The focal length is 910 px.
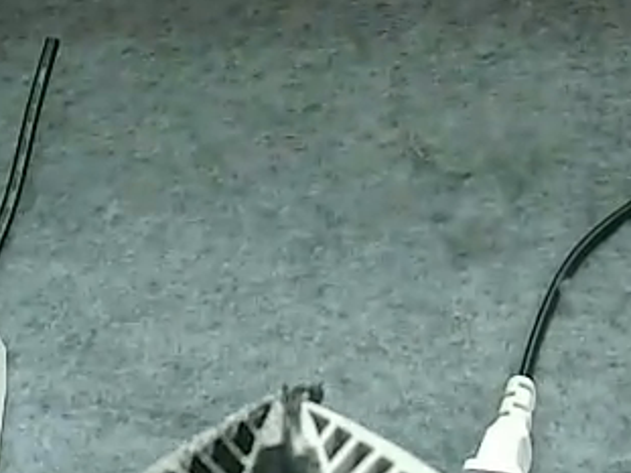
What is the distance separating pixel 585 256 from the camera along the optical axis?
0.277m

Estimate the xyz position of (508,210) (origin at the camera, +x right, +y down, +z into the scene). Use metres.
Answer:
(0.062, -0.008, 0.296)

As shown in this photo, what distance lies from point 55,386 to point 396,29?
0.640 ft

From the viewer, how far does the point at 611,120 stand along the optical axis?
1.039ft

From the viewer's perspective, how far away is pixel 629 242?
0.915 ft

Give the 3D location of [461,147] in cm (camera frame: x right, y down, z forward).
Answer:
(5.1, -3.1, 31.9)

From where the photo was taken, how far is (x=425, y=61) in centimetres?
35.5

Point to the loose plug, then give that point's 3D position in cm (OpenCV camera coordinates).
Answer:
(506, 463), at (4.5, 5.3, 21.3)

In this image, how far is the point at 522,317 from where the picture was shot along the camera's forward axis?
266 millimetres

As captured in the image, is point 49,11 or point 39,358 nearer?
point 39,358

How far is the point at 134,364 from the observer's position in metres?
0.277

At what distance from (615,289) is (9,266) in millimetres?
199

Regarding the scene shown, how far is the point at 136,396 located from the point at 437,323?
9.1 centimetres

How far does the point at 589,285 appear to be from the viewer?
0.270m

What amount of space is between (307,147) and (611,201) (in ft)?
0.352

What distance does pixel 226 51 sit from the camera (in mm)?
380

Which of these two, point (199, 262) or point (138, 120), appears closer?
point (199, 262)

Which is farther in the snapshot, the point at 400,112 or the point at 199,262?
the point at 400,112
